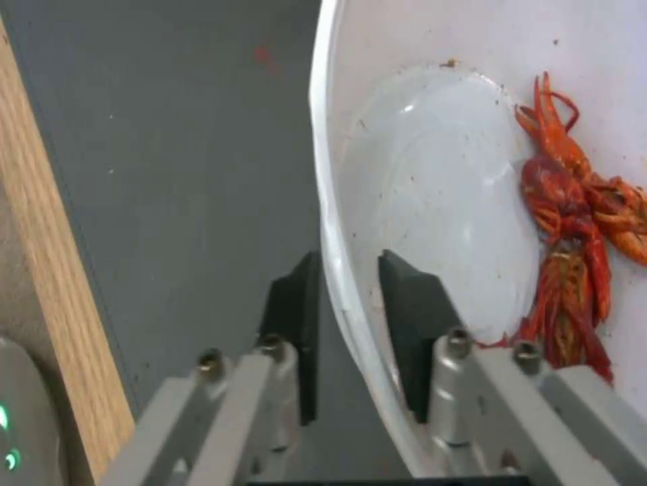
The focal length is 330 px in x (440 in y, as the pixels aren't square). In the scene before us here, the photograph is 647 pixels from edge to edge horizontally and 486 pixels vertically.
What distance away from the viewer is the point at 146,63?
18.5 cm

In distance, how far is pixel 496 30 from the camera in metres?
0.208

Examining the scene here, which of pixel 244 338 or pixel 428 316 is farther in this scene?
pixel 244 338

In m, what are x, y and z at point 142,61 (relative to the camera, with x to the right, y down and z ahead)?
(-0.103, -0.077, 0.185)

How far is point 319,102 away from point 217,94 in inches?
4.50

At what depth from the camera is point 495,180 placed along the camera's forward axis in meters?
0.221

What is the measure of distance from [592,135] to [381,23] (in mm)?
155

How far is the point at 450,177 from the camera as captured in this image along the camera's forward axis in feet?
0.706

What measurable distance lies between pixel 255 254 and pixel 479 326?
0.140 metres

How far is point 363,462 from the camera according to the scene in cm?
17.6

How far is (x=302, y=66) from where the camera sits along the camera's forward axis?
0.207 metres

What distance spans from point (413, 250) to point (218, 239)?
115 mm

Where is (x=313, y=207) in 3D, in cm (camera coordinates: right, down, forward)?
(-0.6, -1.5, 19.3)

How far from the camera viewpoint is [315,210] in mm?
193

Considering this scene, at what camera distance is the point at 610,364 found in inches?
7.28

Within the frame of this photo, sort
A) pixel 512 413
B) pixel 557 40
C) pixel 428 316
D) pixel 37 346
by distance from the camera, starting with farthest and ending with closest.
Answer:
1. pixel 557 40
2. pixel 37 346
3. pixel 428 316
4. pixel 512 413

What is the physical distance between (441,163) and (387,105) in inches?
1.80

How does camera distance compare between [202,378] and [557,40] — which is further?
[557,40]

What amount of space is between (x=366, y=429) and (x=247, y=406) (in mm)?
128

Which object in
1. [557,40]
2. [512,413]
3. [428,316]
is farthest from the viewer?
[557,40]

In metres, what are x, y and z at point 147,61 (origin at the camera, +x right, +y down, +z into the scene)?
(-0.100, -0.077, 0.186)

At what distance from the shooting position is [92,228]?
0.165 m

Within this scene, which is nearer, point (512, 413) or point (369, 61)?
point (512, 413)
